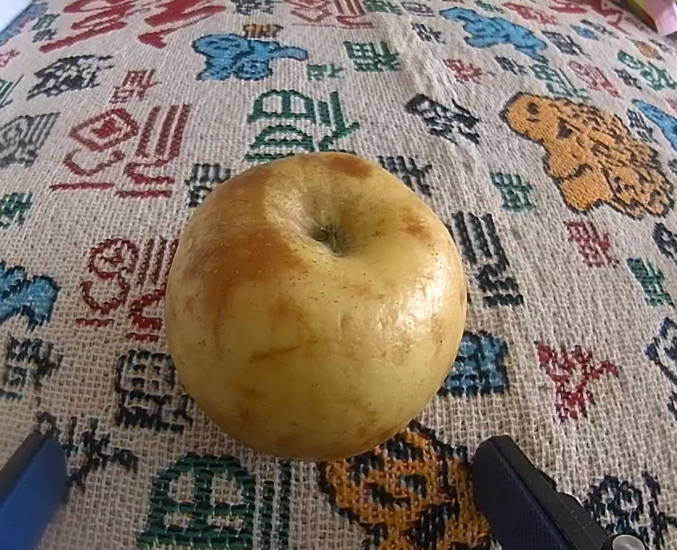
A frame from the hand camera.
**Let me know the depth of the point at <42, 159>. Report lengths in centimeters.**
About 17.0 centimeters from the camera.

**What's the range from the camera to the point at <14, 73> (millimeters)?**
Approximately 220 millimeters.

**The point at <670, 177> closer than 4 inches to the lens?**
No

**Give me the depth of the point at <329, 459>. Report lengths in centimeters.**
Approximately 9.0 centimeters.

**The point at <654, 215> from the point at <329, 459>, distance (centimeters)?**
approx 18.5 centimeters

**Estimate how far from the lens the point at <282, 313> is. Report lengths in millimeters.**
It's 77 millimeters away.

